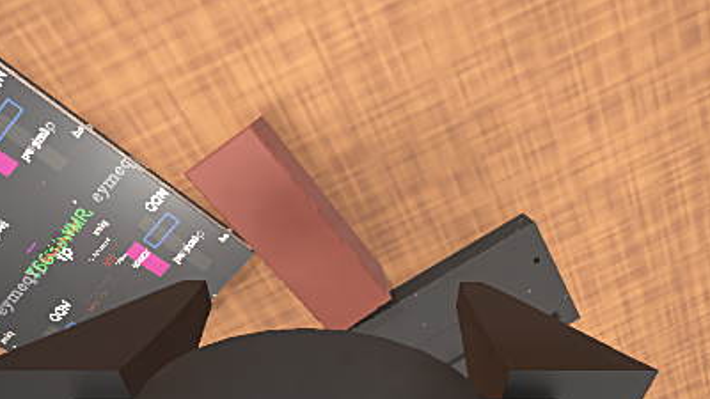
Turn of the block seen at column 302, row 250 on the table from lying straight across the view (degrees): 54
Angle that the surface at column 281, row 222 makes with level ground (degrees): 0
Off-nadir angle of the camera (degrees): 18
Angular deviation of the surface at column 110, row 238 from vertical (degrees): 90
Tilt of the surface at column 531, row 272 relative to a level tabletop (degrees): 1
